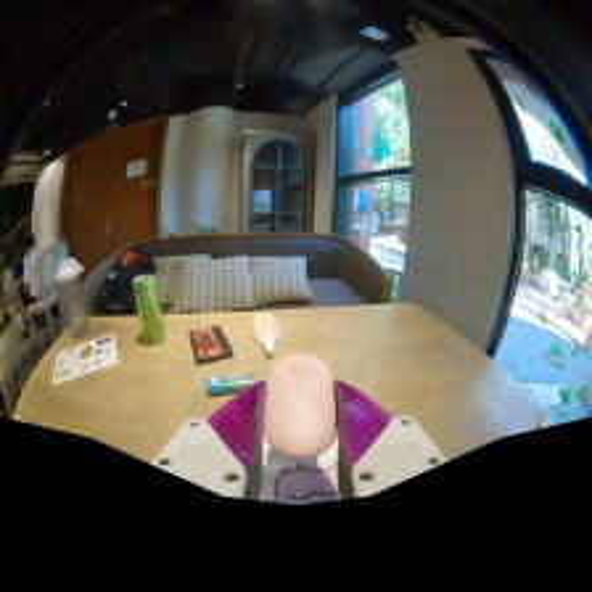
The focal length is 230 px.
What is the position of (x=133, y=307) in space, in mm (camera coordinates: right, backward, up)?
(-885, -1025, -68)

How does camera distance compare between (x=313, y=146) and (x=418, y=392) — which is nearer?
(x=418, y=392)

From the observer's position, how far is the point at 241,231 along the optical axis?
8.202 feet

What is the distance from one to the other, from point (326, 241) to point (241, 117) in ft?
7.75

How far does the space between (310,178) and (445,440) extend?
280.3 cm

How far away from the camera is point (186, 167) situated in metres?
2.33

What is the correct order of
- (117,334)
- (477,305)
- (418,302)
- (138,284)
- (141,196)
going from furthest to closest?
(141,196)
(418,302)
(477,305)
(117,334)
(138,284)

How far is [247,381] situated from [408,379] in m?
0.29

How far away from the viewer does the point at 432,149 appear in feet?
2.97

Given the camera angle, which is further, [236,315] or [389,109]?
[389,109]

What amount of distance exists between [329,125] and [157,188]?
2.19 meters

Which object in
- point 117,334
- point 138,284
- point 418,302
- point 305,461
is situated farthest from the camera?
point 418,302

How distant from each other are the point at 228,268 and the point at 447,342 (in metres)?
1.15

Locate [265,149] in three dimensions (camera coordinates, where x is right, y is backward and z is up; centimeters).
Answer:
(-35.2, -224.8, 167.0)

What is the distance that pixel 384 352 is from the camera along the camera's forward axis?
0.46 m

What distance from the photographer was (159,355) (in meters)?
0.41

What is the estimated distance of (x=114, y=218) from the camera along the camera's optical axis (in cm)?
224.9

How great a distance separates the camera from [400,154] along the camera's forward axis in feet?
4.50

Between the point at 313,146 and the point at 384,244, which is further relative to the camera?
the point at 313,146

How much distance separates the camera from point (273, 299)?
3.900ft

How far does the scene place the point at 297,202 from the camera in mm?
2663

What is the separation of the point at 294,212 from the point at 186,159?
1587 mm

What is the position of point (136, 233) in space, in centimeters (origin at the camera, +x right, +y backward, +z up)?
(-214.6, -246.0, 82.3)
